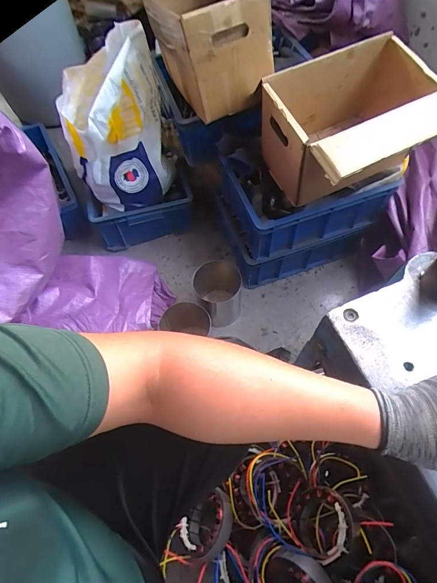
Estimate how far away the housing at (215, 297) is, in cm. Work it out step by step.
Endpoints: (217, 260), (217, 327)
Physical size: about 18.3 cm
Apparent size = 327 - 260 = 67 px
Focal length: about 340 px
Distance = focal length * physical size / apparent size = 340 * 18.3 / 67 = 92.9 cm
